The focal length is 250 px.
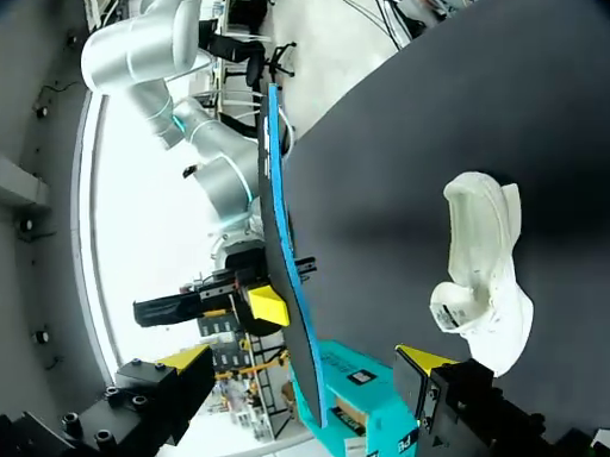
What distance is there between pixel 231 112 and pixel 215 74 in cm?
74.8

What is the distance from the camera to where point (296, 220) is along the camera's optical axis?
939 mm

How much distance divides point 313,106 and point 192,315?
7.476 ft

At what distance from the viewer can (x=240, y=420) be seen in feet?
8.772

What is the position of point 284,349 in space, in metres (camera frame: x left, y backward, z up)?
(0.294, -3.217, -1.680)

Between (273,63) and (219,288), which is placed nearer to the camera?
(219,288)

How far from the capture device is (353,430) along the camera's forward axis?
59.0cm

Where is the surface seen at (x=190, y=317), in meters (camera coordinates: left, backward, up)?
(1.057, -2.025, -0.789)

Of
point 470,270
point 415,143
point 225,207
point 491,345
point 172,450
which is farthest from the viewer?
point 172,450

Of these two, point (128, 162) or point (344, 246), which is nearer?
point (344, 246)

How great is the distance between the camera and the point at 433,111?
370 millimetres

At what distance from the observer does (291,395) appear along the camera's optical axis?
9.387 ft

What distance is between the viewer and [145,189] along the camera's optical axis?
2.716 meters

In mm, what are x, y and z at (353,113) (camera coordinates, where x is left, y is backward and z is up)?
(-117, -569, 286)

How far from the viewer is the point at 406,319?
1.542 feet

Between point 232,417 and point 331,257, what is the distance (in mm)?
3440

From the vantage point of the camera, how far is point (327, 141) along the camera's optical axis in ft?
2.261

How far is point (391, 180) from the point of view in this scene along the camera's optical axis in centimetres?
49.0

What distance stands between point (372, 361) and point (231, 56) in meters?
3.077

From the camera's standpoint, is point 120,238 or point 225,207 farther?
point 120,238

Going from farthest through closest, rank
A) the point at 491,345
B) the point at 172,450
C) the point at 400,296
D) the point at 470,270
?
the point at 172,450 > the point at 400,296 > the point at 470,270 > the point at 491,345

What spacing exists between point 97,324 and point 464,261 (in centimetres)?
325.7

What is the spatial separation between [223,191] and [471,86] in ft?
1.414
